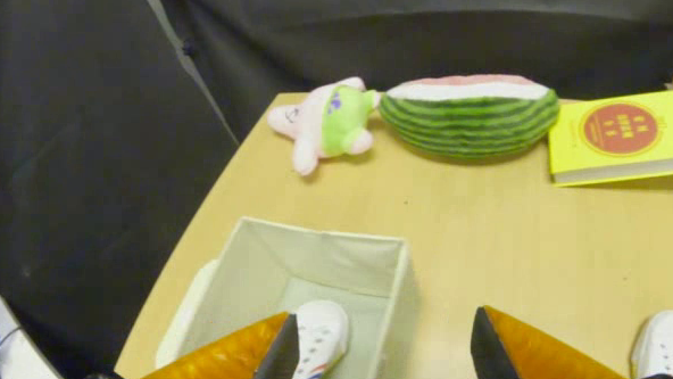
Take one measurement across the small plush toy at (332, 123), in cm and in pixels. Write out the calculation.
Actual span ≈ 16.2 cm
Edge pixels: (295, 140), (379, 102)
Span in pixels = √((379 - 295)² + (140 - 102)²) = 92 px
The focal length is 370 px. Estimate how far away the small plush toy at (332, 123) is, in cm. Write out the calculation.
Distance = focal length · actual span / span in pixels = 370 · 16.2 / 92 = 65.2 cm
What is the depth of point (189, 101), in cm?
89.6
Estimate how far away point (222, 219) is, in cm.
57.8
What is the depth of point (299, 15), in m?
0.669
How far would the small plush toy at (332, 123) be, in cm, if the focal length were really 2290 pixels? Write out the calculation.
Distance = focal length · actual span / span in pixels = 2290 · 16.2 / 92 = 403.2 cm
